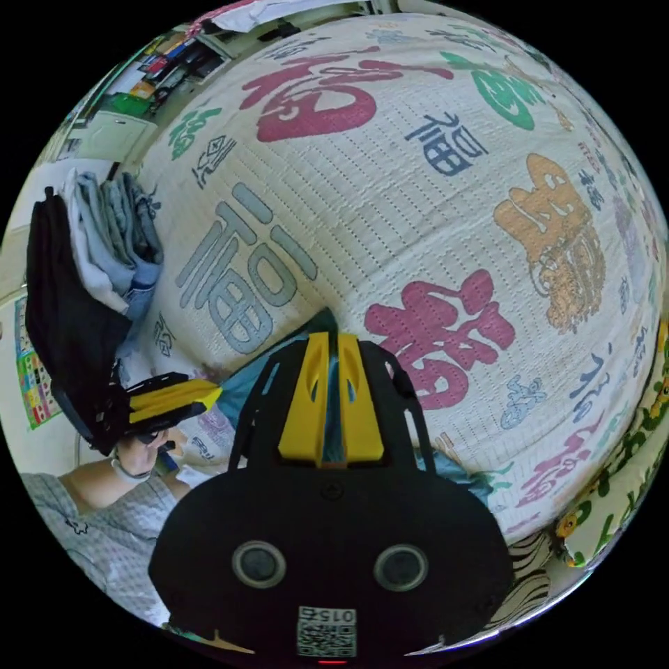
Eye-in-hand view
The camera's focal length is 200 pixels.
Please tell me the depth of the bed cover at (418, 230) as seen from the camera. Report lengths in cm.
~10.0 cm
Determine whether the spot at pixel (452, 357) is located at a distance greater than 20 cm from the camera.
No
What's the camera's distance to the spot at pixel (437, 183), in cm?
~8.8 cm
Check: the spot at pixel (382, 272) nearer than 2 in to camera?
No
